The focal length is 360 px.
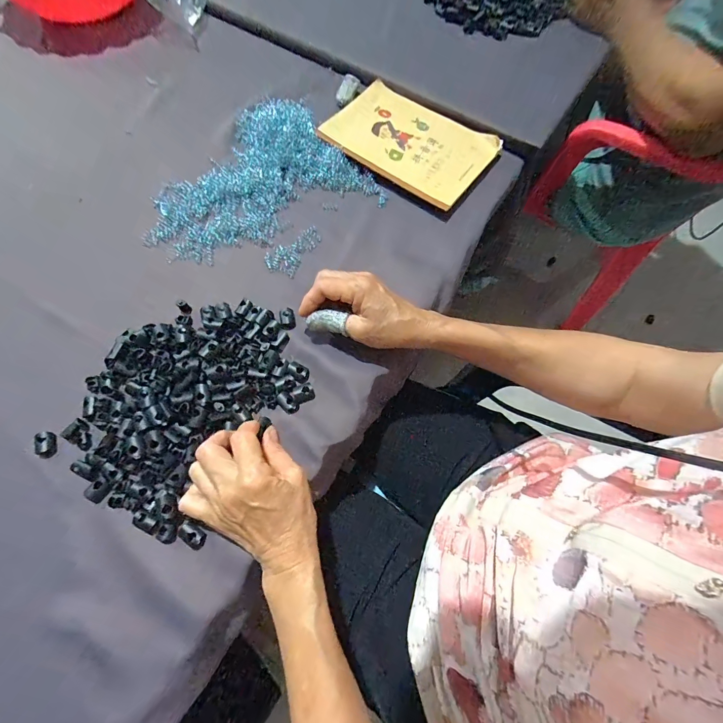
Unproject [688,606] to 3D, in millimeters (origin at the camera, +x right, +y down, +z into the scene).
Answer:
(161, 120, 176)

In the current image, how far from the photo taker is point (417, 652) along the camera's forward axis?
313 mm

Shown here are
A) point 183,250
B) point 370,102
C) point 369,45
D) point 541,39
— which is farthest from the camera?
point 369,45

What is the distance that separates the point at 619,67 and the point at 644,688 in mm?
756

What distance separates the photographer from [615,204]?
620 mm

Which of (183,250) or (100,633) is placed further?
(183,250)

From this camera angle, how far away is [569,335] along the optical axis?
1.160 ft

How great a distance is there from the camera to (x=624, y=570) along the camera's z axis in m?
0.207

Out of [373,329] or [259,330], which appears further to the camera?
[259,330]

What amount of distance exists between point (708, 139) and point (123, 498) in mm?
801

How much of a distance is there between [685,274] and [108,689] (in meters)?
2.086

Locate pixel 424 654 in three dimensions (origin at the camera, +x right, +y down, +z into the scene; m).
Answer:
(0.055, 0.256, 0.312)

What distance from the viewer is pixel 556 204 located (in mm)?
670

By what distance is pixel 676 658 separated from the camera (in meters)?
0.161

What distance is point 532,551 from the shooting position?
0.883ft

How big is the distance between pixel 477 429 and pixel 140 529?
36.6 centimetres

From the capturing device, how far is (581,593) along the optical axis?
0.702 ft

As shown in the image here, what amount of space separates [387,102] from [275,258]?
29.5cm

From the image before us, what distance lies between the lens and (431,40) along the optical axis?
3.163 feet

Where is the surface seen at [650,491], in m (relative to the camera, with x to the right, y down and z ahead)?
(0.191, 0.086, 0.236)

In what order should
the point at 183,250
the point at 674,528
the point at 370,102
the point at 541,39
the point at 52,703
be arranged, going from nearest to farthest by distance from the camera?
1. the point at 674,528
2. the point at 52,703
3. the point at 183,250
4. the point at 370,102
5. the point at 541,39

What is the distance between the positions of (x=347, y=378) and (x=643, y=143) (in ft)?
1.870
